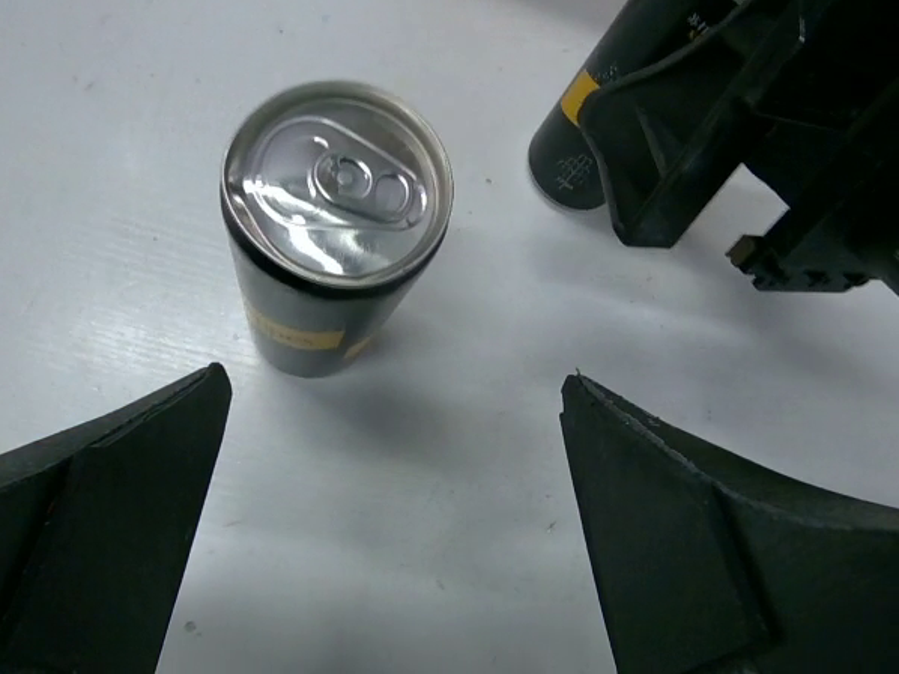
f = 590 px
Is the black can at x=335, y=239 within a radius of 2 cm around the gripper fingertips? no
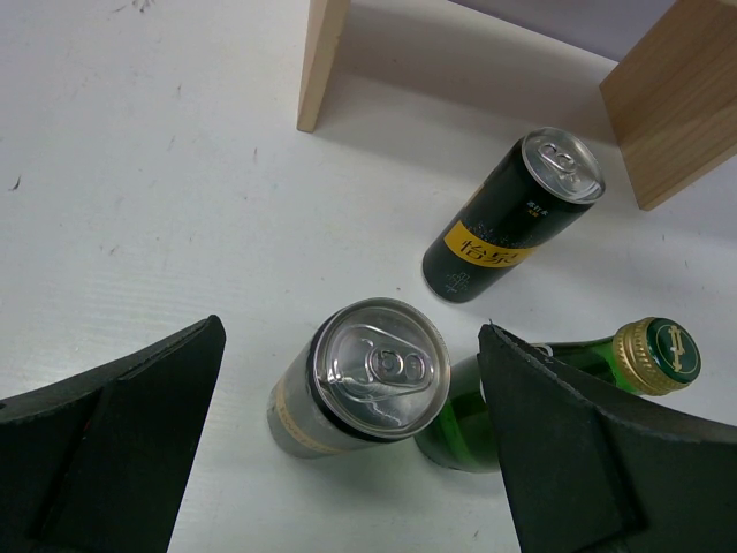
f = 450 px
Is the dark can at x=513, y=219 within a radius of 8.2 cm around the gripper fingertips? no
